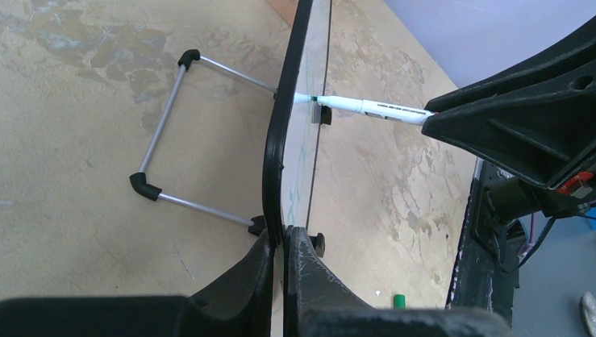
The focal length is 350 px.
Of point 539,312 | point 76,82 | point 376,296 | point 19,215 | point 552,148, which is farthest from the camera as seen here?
point 539,312

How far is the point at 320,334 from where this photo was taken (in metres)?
0.032

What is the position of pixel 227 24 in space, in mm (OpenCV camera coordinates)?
(-80, -163, 398)

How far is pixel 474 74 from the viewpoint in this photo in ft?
2.379

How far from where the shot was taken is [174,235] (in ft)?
0.868

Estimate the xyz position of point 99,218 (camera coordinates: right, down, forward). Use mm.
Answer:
(-138, 35, 241)

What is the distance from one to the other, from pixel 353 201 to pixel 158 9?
28.5 cm

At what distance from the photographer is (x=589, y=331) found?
558 mm

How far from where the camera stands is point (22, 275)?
0.204 meters

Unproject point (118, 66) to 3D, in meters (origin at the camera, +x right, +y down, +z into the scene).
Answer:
(-0.153, -0.087, 0.298)

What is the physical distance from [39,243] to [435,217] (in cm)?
43.5

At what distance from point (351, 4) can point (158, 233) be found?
511 mm

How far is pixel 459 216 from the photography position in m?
0.506

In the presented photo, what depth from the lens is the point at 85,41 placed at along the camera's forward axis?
0.291 m

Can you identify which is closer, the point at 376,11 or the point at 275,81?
the point at 275,81

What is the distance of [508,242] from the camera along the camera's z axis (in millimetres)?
535

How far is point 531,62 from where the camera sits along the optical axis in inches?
7.69

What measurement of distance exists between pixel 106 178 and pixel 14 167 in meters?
0.053

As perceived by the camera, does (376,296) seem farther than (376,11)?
No

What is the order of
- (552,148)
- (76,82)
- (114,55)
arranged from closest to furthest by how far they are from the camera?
(552,148) → (76,82) → (114,55)

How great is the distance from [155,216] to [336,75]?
0.316 meters

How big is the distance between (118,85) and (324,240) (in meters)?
0.231

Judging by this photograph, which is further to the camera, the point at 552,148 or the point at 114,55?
the point at 114,55
